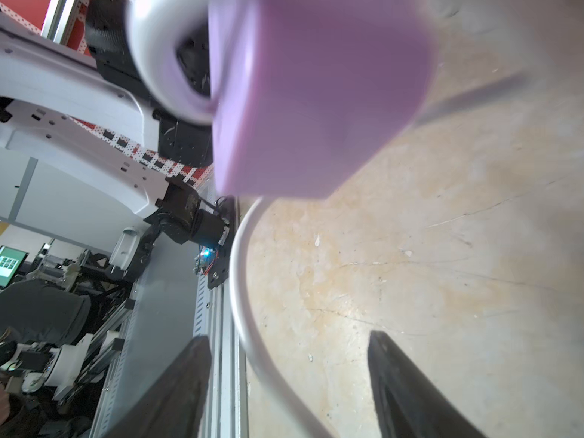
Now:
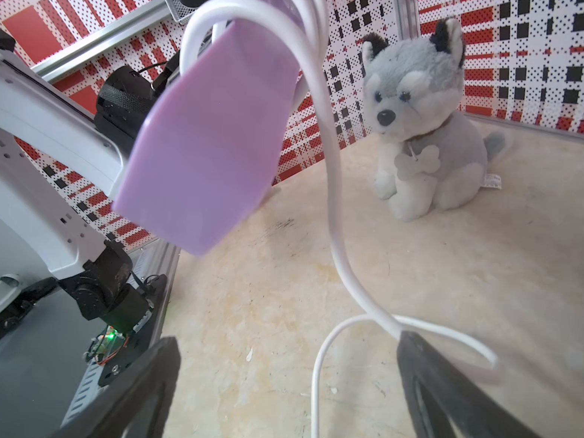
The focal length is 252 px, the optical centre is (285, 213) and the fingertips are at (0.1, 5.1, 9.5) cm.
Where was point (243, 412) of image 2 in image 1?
[321, 287]
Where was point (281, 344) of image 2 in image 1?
[345, 224]
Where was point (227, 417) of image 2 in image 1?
[308, 294]
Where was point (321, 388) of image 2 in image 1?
[394, 254]
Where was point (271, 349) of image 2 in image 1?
[337, 231]
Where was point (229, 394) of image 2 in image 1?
[306, 275]
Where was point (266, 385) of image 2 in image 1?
[337, 262]
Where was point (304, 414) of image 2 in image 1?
[380, 279]
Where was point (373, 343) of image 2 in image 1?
[452, 196]
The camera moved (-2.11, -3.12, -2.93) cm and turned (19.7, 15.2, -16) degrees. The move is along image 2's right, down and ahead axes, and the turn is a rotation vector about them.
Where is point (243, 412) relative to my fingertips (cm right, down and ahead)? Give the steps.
Match in image 1: (321, 287)
Lens distortion: small, but non-square pixels can throw off triangulation
Estimated depth: about 27.7 cm
Right of the camera: about -4.7 cm
Down from the camera: about 20.4 cm
Offset = (right, down, depth) - fingertips = (-4.7, 20.4, 27.7) - (0.1, 5.1, 9.5) = (-4.8, 15.3, 18.2) cm
Would closing now pinch that exact spot? no
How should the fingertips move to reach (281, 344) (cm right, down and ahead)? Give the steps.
Match in image 1: (345, 224)
Lens distortion: small, but non-square pixels can throw off triangulation
Estimated depth: about 32.0 cm
Right of the camera: about -0.5 cm
Down from the camera: about 15.6 cm
Offset = (right, down, depth) - fingertips = (-0.5, 15.6, 32.0) - (0.1, 5.1, 9.5) = (-0.6, 10.5, 22.5) cm
Would closing now pinch that exact spot? no
